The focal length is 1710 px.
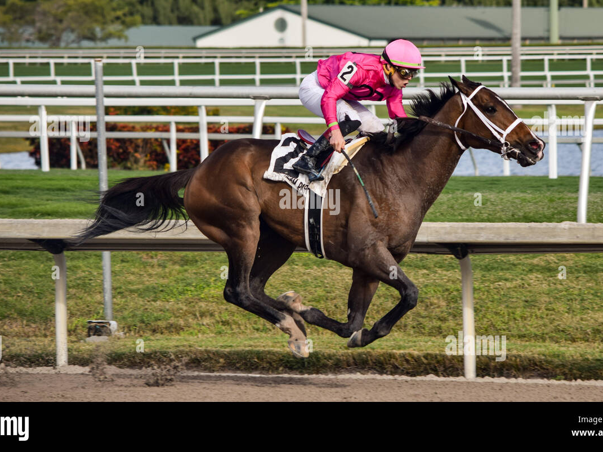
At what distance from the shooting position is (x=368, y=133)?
8.57 metres

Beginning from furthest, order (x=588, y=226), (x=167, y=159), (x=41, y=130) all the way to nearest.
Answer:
(x=167, y=159)
(x=41, y=130)
(x=588, y=226)

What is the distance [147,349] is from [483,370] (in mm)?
1962

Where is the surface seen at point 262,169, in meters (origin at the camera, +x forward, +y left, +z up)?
(8.56, 0.19, 0.28)

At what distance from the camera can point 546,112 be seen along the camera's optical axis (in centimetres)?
1822

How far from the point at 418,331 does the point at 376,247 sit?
265 centimetres

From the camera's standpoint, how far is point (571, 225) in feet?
27.1

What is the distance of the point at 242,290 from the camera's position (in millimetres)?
8642

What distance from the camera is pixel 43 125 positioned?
14.9 metres

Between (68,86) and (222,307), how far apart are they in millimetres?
1829

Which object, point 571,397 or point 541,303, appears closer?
point 571,397

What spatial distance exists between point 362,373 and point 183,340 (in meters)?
1.33

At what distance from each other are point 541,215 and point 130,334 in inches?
132

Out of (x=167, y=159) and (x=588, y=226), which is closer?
(x=588, y=226)

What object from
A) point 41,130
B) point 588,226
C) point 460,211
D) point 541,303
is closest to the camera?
point 588,226

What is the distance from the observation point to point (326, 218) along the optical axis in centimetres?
826

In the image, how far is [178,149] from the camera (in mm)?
21930

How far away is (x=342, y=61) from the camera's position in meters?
8.26

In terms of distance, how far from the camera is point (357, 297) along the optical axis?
849 cm

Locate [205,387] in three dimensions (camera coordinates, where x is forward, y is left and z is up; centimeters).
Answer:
(887, 50, -84)

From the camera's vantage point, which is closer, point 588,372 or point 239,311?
point 588,372

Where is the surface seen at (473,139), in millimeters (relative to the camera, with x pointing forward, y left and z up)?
(8059, -812, 408)

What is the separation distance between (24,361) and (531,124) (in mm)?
4986
